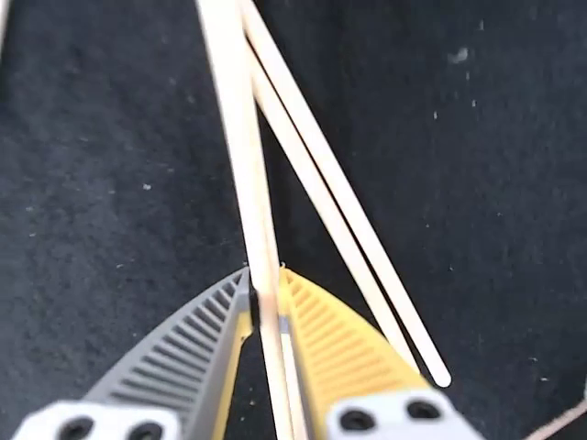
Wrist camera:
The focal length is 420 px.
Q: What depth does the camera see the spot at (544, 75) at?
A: The depth is 0.118m.
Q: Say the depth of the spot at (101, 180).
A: Depth: 0.126m.
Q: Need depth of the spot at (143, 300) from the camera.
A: 0.136m from the camera.
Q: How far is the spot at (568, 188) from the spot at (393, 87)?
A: About 0.062m, straight-line.
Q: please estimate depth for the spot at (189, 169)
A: 0.125m.
